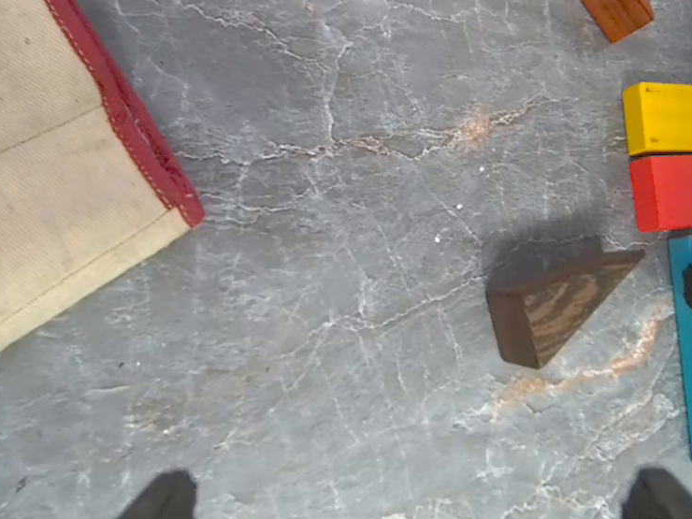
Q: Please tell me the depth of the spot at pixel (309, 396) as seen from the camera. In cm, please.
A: I'd say 23.7 centimetres.
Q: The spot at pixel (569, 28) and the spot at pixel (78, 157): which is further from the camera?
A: The spot at pixel (569, 28) sits farther back.
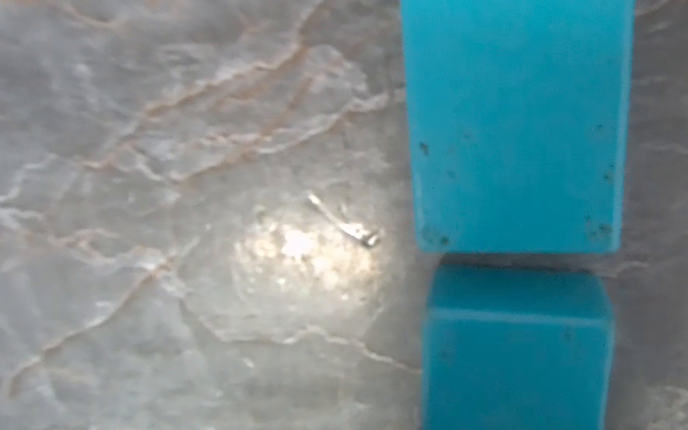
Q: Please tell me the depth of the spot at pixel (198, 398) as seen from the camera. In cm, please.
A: I'd say 11.6 centimetres.
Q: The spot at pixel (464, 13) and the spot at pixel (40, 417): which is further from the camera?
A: The spot at pixel (40, 417) sits farther back.
